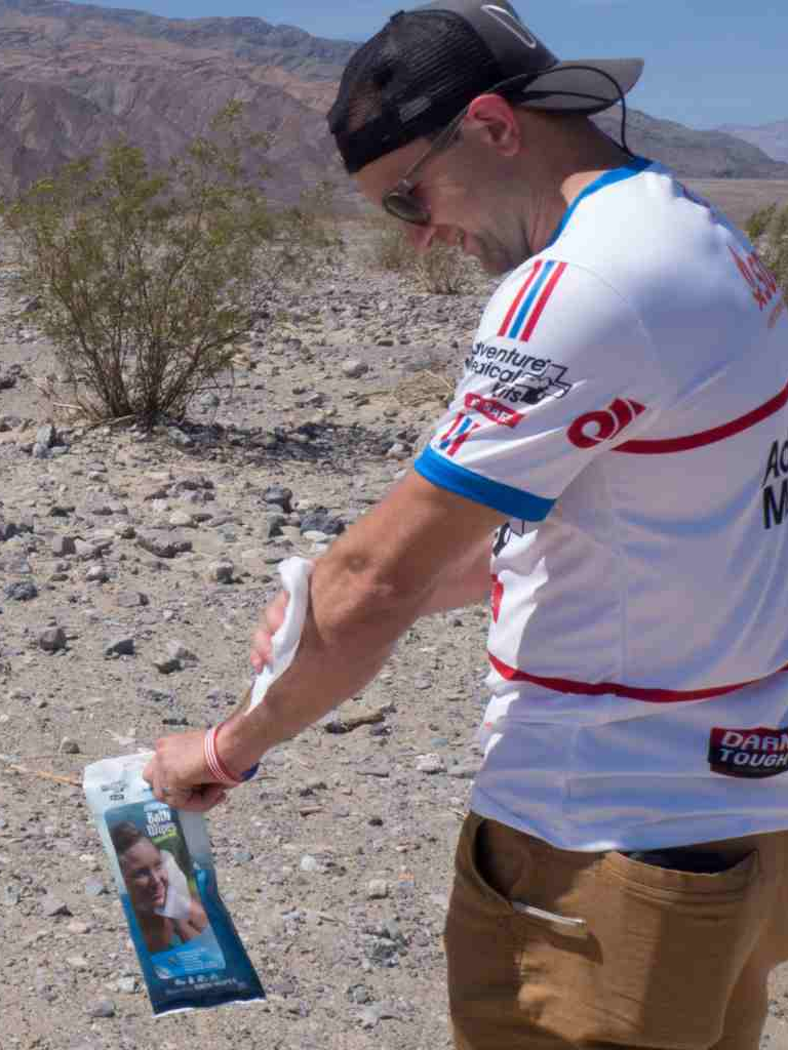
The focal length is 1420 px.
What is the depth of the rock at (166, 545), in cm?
521.9
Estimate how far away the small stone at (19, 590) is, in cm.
467.2
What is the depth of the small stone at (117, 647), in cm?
427.7
